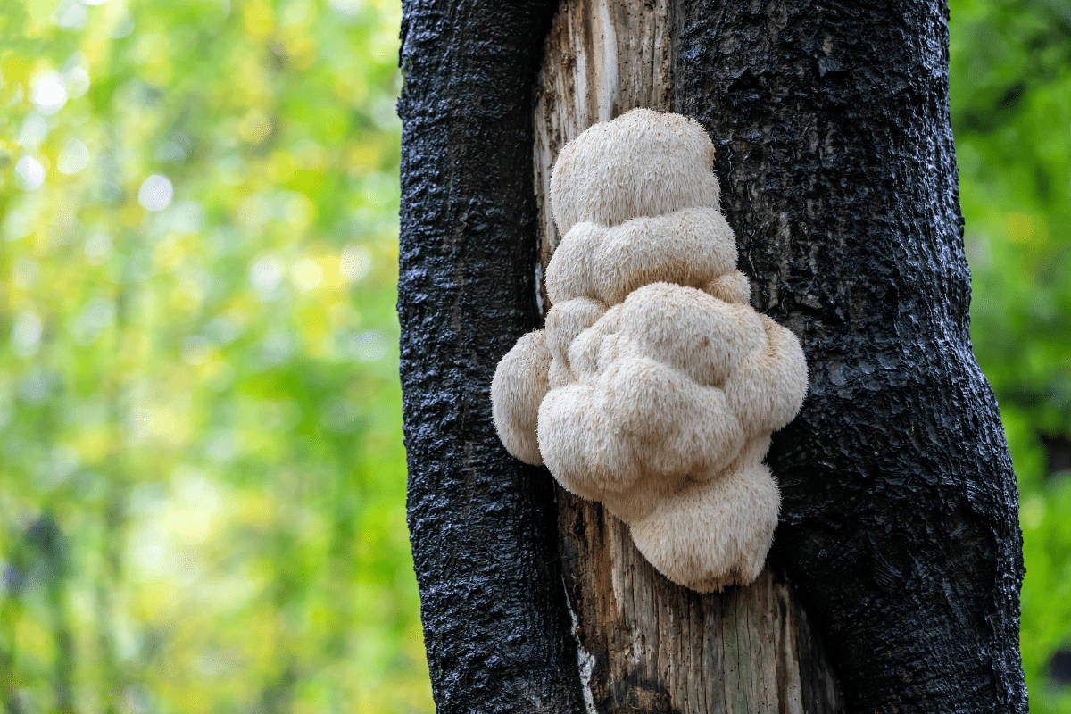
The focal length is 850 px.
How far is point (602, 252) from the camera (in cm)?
64.3
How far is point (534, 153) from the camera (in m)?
0.785
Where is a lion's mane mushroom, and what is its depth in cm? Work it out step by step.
Position in the image: (654, 358)
Opposite edges: (611, 122), (697, 589)
Apparent size = sqrt((697 - 611)^2 + (589 - 122)^2) = 475 px
True size ≈ 35.0 cm
Distance from the camera = focal length * true size / apparent size = 850 * 35.0 / 475 = 62.6 cm
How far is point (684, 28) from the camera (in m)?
0.682
